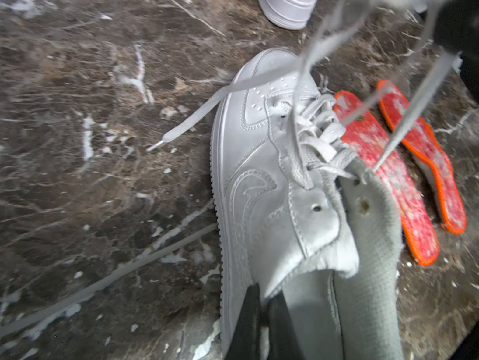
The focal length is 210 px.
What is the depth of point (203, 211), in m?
0.19
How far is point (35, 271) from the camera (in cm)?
14.0
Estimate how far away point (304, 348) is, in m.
0.11
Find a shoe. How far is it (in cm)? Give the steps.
Pixel: (288, 14)
Edges: (264, 14), (310, 14)
Size in the image = 310 - 264 = 46 px
Physical size ≈ 6.6 cm
Distance from the camera = focal length × physical size / size in the image = 210 × 6.6 / 46 = 30.1 cm
